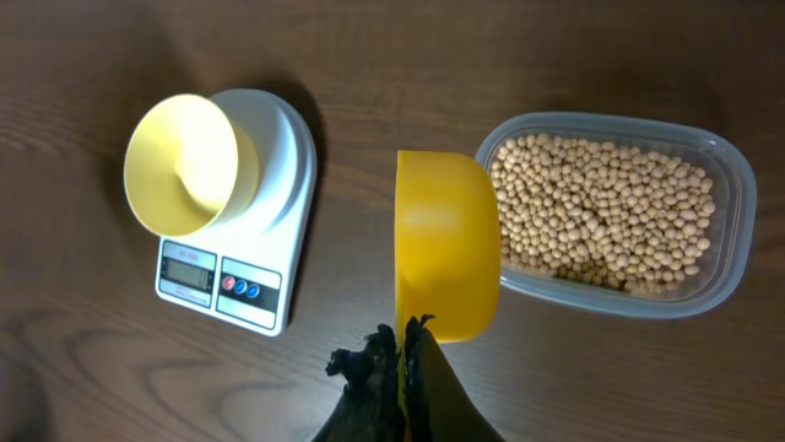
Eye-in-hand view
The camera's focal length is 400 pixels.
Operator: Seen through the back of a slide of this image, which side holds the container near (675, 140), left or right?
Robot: Left
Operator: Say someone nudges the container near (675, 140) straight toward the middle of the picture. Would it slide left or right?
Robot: Left
